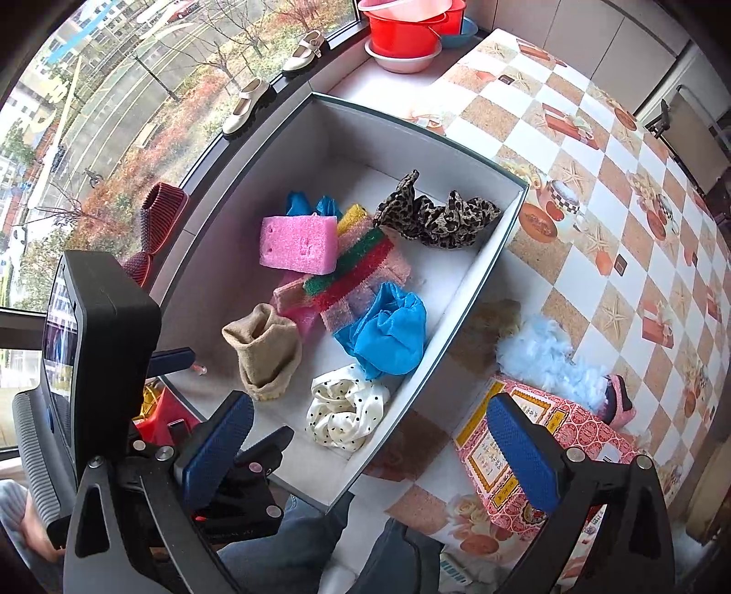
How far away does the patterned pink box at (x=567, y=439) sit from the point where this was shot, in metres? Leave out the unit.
0.105
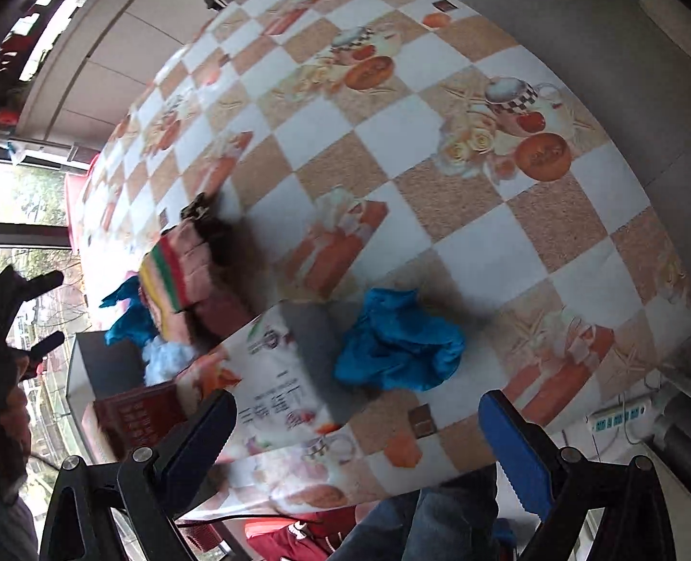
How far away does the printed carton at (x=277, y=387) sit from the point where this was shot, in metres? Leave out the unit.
0.181
